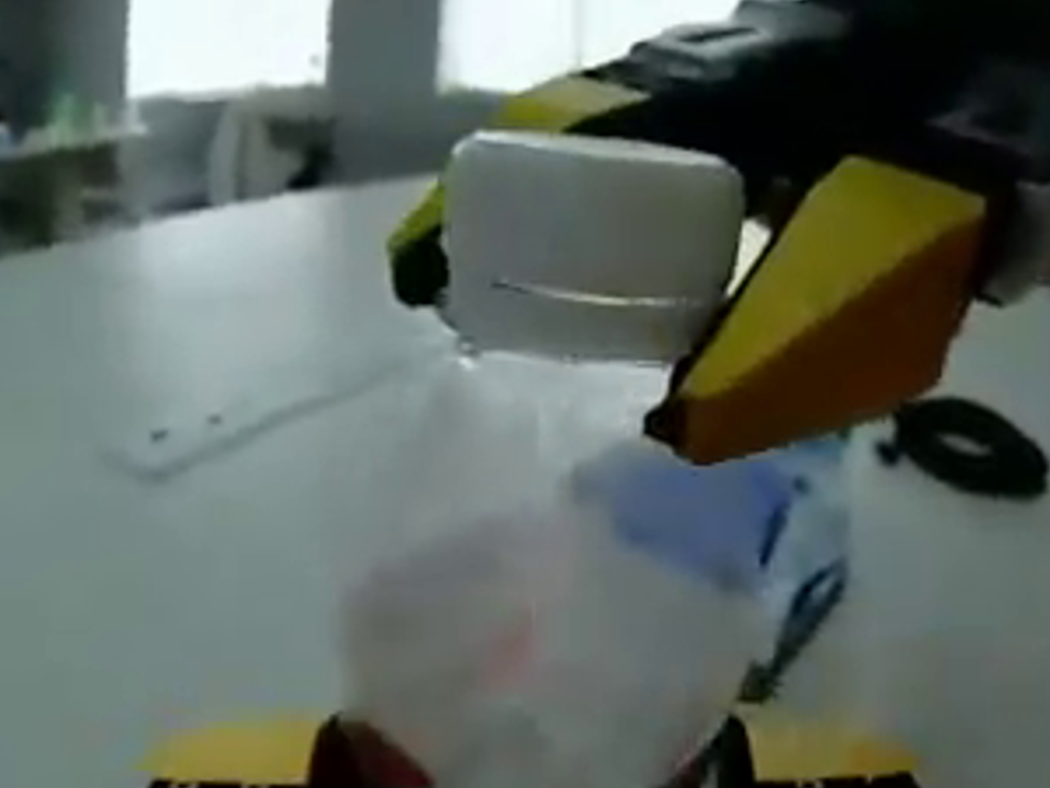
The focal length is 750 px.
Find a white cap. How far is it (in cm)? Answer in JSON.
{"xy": [589, 246], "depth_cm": 6.9}
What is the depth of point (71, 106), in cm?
289.8
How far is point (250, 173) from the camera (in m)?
2.838
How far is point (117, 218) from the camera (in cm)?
242.7
